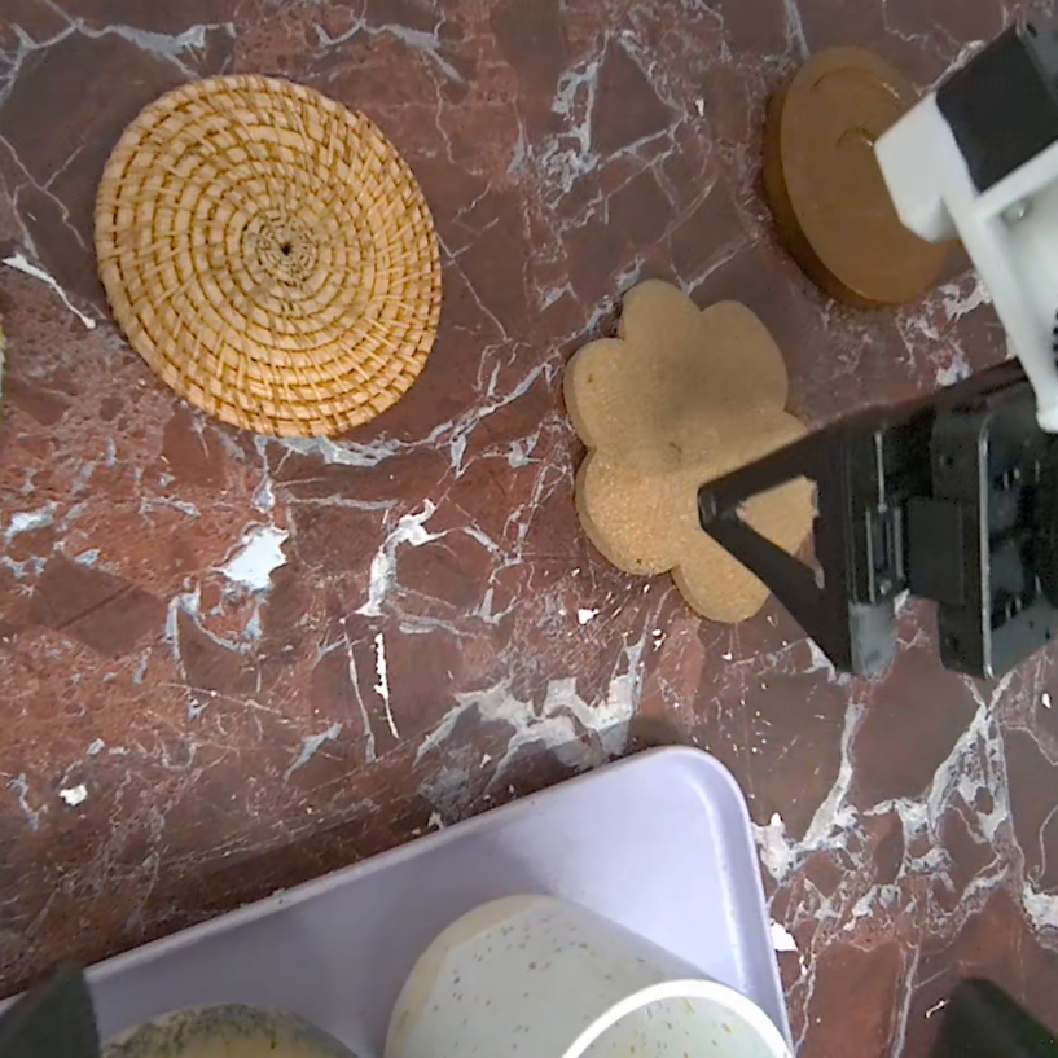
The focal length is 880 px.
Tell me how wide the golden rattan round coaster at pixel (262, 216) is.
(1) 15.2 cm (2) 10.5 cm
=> 2
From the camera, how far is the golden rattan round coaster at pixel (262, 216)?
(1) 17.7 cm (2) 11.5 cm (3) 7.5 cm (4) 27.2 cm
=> 4
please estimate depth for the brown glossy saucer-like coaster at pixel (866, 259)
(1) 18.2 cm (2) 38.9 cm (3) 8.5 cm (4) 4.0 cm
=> 2
